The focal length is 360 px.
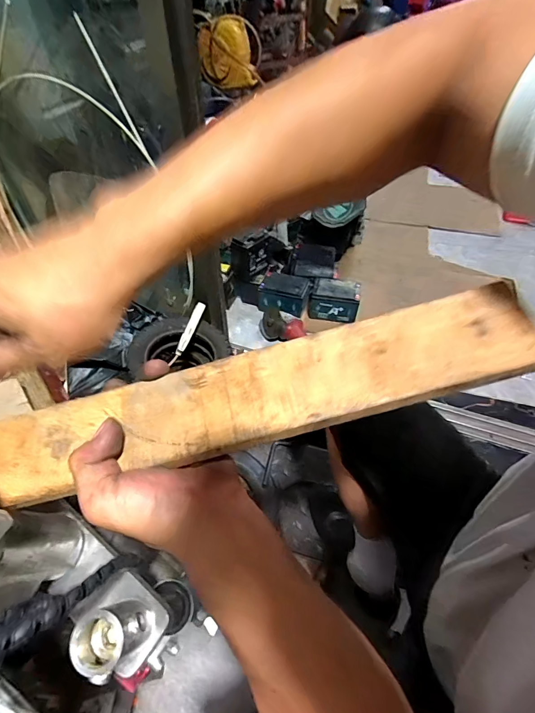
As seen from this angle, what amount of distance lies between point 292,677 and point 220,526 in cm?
10.6

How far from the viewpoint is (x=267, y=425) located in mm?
232

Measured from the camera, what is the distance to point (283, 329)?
110.2 centimetres

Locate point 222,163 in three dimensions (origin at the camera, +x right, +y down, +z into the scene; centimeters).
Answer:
(-2.9, -11.7, 23.1)

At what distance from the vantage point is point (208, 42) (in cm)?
175.9

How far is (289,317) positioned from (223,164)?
35.55 inches

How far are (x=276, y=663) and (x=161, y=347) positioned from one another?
81.9 centimetres

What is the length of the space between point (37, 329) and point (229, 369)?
0.412 feet

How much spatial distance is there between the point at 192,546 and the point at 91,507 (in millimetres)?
64

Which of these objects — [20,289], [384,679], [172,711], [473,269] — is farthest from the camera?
[473,269]

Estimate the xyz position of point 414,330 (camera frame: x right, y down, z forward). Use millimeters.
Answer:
(102, -17, 260)

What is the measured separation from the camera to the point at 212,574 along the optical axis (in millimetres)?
208

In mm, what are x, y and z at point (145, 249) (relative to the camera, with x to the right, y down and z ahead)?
(-76, -64, 223)

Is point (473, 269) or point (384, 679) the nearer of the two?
point (384, 679)

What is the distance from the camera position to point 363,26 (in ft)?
4.045

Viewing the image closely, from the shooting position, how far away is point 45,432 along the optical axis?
0.251 meters

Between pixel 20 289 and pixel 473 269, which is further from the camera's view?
pixel 473 269

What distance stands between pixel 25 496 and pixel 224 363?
163 mm

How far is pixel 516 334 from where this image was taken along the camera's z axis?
0.246 meters

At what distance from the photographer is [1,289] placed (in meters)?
0.216

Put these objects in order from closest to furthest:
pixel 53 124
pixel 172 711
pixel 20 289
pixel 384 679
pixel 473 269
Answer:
pixel 20 289 < pixel 384 679 < pixel 172 711 < pixel 53 124 < pixel 473 269

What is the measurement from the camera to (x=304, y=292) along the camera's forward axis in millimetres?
1183

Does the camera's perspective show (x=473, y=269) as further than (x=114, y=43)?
Yes
